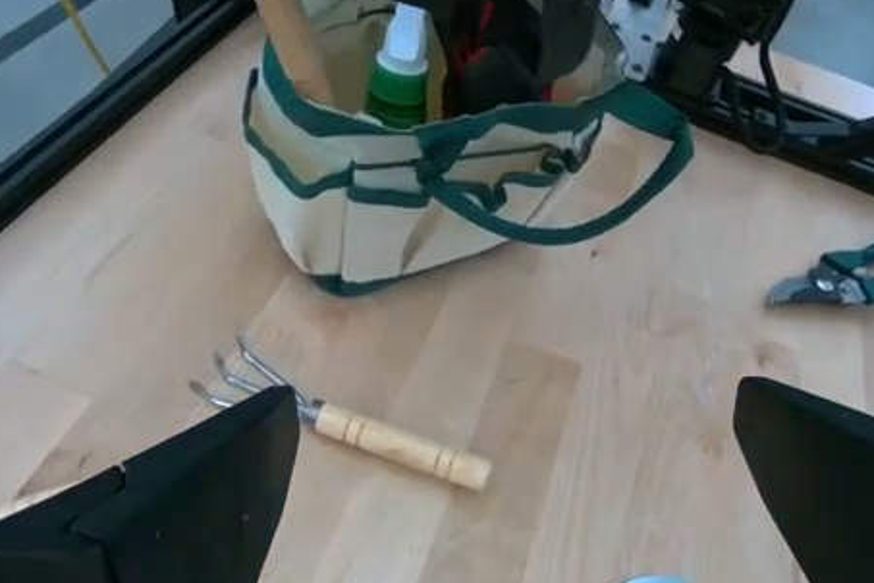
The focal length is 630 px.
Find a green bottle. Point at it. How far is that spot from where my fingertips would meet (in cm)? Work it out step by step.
Where the fingertips would meet: at (512, 403), depth ~ 11.0 cm
Green bottle: at (398, 83), depth ~ 33.1 cm
Forward = object depth - fingertip depth = 33.1 - 11.0 = 22.1 cm
Right of the fingertips ~ -4.0 cm
Down from the fingertips ~ -13.0 cm
Straight-line distance = sqrt(forward**2 + right**2 + down**2) = sqrt(22.1**2 + (-4.0)**2 + (-13.0)**2) = 26.0 cm
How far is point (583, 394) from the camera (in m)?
0.371
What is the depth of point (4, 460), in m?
0.292
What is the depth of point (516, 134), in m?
0.306
